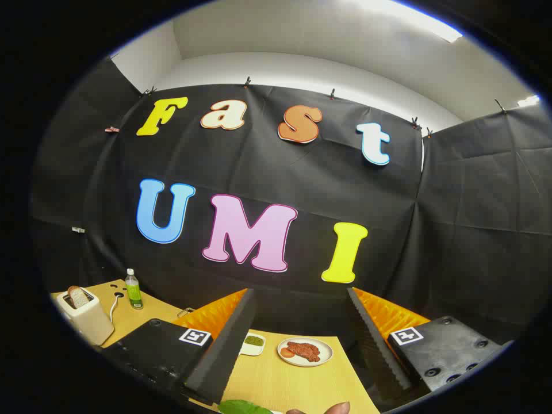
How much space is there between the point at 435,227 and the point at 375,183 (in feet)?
1.234

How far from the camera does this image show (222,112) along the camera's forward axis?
0.821 meters

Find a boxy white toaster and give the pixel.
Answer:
(85,315)

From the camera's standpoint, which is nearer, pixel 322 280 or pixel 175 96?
pixel 322 280

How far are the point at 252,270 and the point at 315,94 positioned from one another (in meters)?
1.046

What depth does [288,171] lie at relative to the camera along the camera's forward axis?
0.777m

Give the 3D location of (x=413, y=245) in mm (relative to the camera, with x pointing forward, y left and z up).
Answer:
(689, -633, -202)

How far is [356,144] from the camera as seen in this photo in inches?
31.36

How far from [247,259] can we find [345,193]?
51.3cm

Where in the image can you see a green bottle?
(133, 289)

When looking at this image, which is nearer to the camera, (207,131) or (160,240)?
(160,240)

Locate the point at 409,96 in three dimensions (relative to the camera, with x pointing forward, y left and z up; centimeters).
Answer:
(93.4, -96.8, 101.7)

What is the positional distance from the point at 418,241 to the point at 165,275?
1.193 metres

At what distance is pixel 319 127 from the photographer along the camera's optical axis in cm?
81.3

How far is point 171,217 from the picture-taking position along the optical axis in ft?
2.409

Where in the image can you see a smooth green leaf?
[242,407]

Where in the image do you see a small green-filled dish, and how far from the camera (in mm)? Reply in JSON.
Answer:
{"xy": [253, 342], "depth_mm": 501}

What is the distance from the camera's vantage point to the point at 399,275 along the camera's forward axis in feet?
2.272

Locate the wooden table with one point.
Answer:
(288,385)

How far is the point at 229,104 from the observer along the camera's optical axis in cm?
82.9

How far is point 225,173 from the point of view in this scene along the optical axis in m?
0.769
